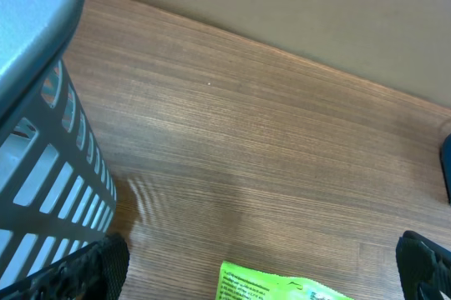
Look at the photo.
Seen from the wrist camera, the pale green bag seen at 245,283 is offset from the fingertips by 0.8 in left.
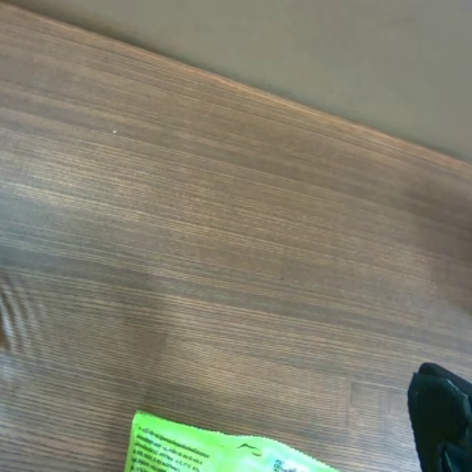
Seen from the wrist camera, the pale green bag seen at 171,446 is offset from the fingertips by 0.8 in left.
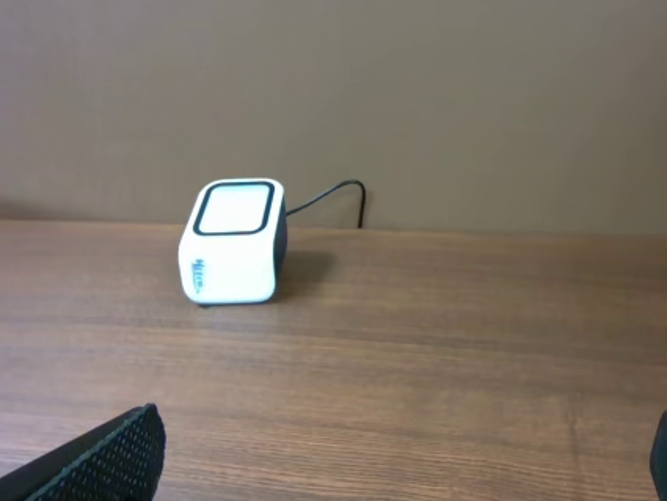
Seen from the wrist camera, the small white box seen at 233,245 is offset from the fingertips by 6.5 in left.
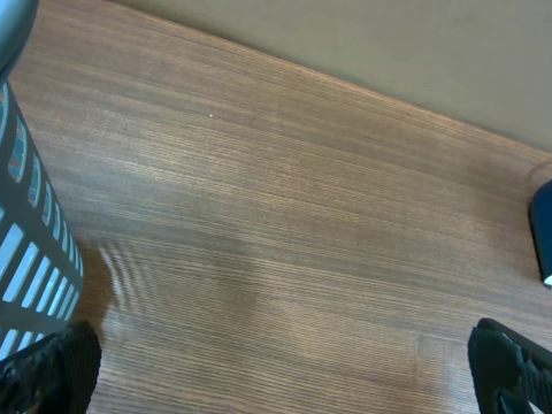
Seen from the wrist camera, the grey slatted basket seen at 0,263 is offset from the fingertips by 4.3 in left.
